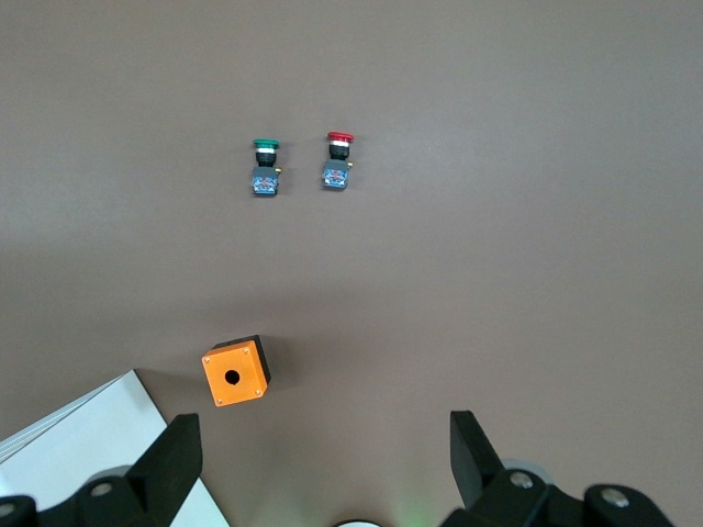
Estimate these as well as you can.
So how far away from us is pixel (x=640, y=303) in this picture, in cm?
approximately 65.4cm
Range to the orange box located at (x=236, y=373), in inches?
approximately 24.5in
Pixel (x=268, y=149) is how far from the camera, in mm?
approximately 607mm
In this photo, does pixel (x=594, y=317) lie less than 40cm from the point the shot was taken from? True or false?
false
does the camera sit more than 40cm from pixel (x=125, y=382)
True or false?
true
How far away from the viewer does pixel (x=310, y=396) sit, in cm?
approximately 68.1cm
